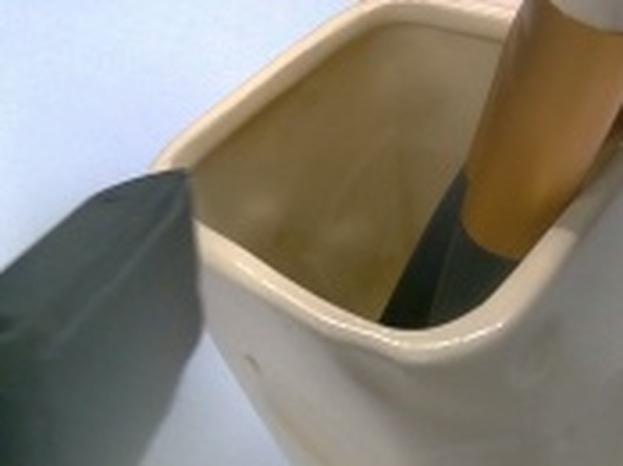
> depth from camera for the cream cup @ (475, 321)
Around 0.106 meters
> Say the depth of the point at (97, 361).
Around 0.074 meters
> Please tell me the depth of the point at (283, 410) as seen from the camera.
Around 0.162 meters
> What distance is there between the cream cup @ (475, 321) and the point at (557, 357)?
Around 0.021 meters
> Distance of the point at (539, 126) from the lens?
Around 0.112 meters
